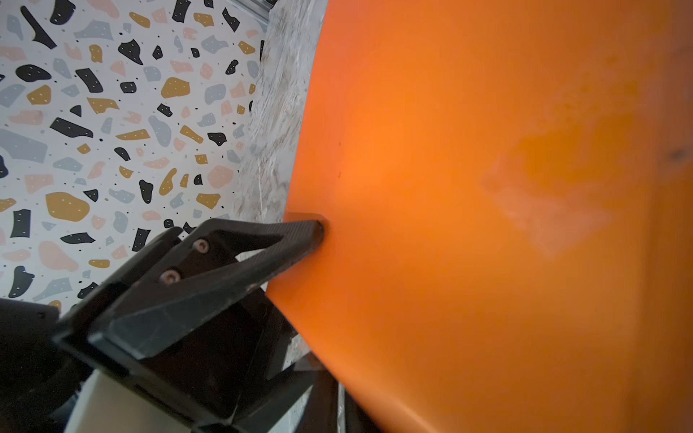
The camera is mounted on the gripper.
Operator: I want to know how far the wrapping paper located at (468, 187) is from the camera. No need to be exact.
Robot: 5 centimetres
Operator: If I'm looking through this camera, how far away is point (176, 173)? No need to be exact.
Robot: 59 centimetres
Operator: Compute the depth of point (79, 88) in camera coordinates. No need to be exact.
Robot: 48 centimetres
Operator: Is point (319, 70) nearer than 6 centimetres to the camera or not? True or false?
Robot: false
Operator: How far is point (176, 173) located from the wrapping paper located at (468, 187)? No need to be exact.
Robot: 69 centimetres
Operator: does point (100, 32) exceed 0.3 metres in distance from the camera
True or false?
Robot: true
